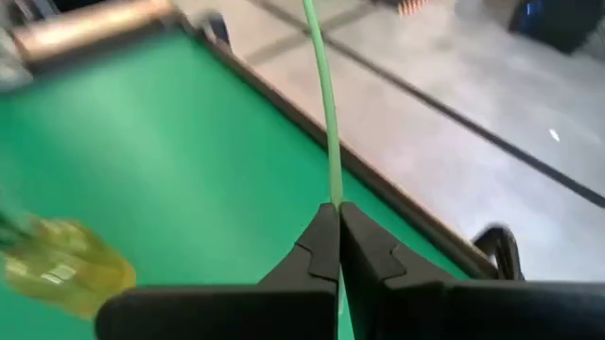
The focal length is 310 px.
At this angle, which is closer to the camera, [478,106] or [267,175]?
[267,175]

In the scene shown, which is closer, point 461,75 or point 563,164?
point 563,164

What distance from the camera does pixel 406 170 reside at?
146.6 cm

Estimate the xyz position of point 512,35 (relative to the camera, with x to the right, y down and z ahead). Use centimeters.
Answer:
(146.3, -94.4, 214.6)

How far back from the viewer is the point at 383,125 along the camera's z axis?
63.85 inches

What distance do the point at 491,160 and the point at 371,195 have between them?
1.411m

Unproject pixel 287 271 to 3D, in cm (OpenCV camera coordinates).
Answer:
(-0.3, 2.0, 6.2)

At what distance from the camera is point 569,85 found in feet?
6.070

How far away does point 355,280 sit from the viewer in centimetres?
7.8

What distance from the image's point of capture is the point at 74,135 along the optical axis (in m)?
0.426

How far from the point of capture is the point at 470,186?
1.423 metres

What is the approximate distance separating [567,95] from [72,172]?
2.361 meters

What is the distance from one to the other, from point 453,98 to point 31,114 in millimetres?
1835

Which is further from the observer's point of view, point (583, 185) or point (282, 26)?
point (282, 26)

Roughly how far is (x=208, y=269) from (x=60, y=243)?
0.135m

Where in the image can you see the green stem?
(335, 173)

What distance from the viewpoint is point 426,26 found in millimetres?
2171

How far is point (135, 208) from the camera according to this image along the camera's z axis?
1.197 ft
